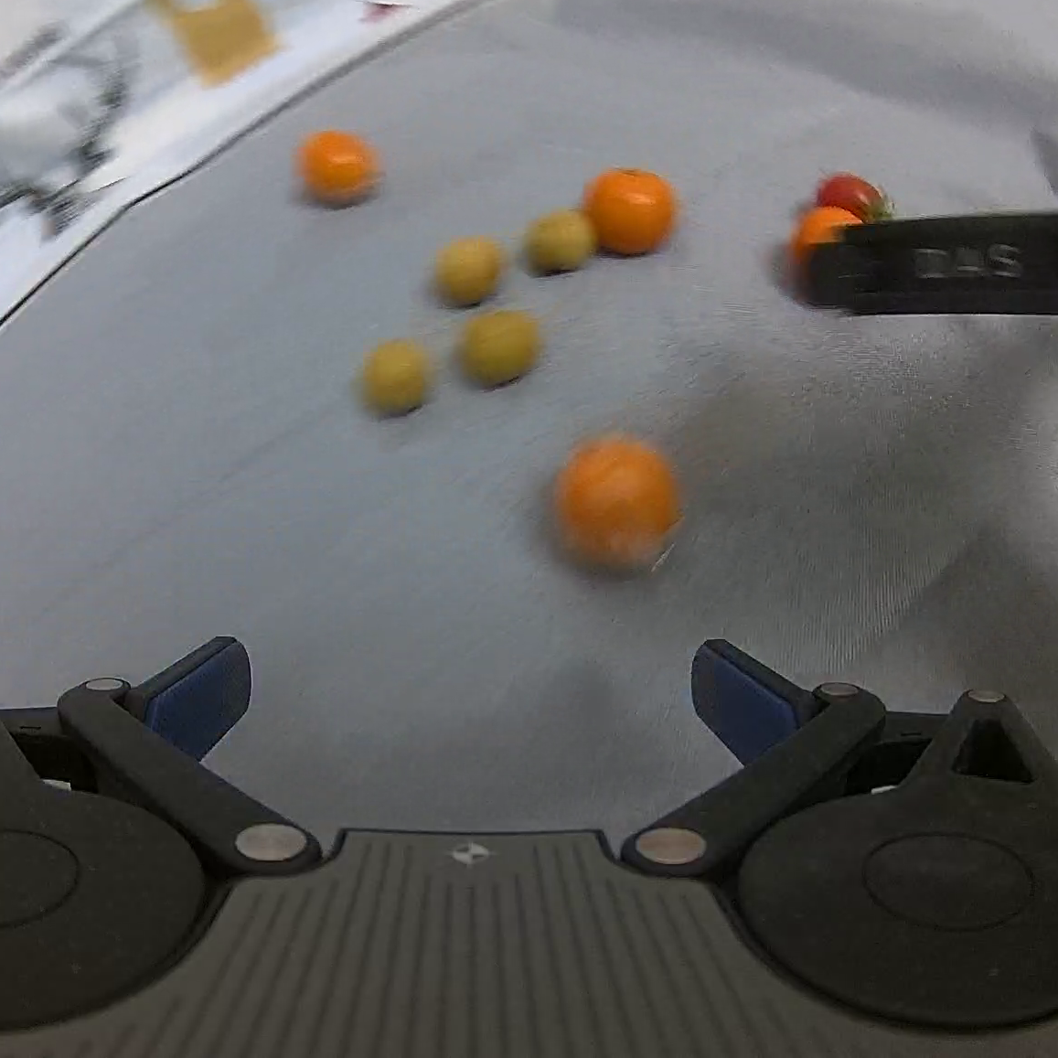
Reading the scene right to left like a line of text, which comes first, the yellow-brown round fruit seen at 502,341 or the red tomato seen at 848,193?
the red tomato
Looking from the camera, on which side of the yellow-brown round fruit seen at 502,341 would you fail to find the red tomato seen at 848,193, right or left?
left
